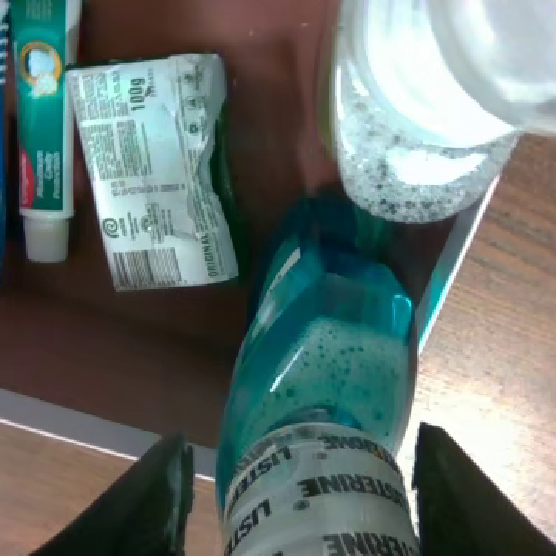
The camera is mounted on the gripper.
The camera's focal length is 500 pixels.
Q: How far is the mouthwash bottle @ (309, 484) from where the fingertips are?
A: 24mm
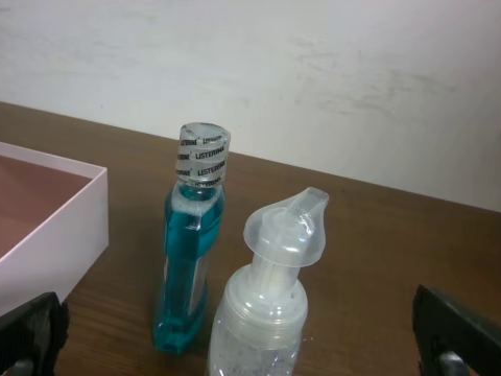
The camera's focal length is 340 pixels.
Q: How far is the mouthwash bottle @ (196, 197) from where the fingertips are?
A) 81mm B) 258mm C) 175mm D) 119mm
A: D)
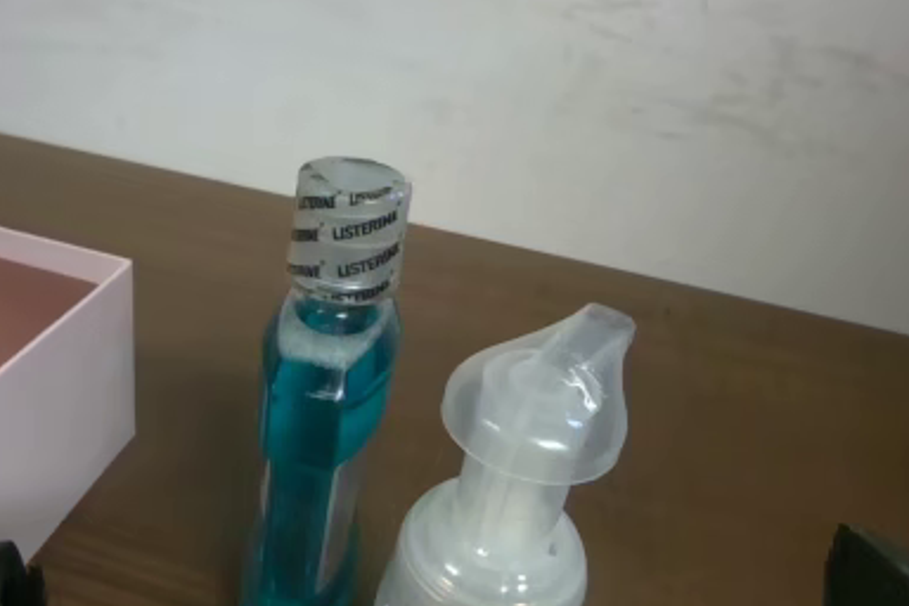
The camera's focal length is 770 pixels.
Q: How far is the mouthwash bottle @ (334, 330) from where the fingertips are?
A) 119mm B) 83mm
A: A)
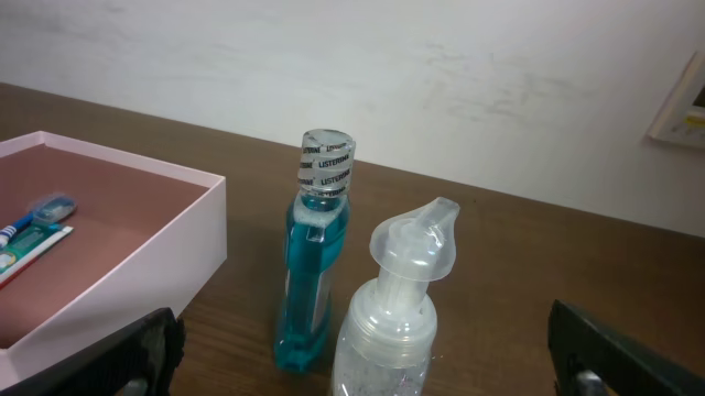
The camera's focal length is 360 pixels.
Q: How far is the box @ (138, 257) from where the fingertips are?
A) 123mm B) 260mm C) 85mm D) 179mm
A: D)
